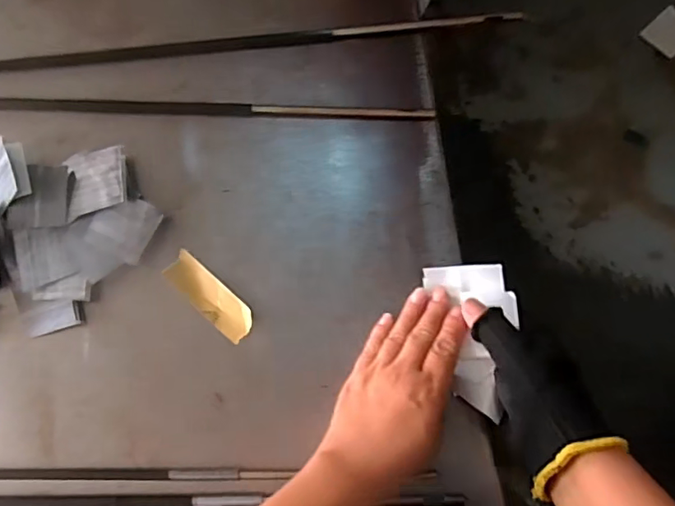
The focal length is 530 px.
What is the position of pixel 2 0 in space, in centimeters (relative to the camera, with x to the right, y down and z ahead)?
(-32.9, -24.6, 50.3)

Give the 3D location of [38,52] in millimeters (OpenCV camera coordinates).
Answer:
(-288, -190, 492)

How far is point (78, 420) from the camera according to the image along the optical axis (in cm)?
42.5

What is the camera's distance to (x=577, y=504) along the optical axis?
34.9 cm

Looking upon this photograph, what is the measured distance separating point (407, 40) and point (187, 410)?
0.369 meters

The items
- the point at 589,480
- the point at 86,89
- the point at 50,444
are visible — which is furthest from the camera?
the point at 86,89

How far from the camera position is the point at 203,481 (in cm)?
41.1

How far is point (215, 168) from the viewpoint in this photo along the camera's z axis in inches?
18.61

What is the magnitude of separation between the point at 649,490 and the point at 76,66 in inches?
22.00

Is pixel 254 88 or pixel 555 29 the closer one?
pixel 254 88

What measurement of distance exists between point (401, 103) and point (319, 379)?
24.5 centimetres

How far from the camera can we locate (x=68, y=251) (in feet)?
1.449

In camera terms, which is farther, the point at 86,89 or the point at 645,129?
the point at 645,129

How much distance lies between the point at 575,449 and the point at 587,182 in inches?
44.99

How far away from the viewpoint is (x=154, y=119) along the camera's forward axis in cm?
48.1

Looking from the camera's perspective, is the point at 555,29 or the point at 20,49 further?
the point at 555,29

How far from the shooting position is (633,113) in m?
1.424

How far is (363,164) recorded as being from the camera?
1.550ft

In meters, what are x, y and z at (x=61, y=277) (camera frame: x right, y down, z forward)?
(-0.242, 0.021, 0.436)

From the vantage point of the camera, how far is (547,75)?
1.507 m

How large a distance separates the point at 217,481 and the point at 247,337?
0.121m

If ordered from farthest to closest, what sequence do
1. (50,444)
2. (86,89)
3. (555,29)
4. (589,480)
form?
(555,29), (86,89), (50,444), (589,480)

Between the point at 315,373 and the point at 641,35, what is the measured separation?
1.438 meters
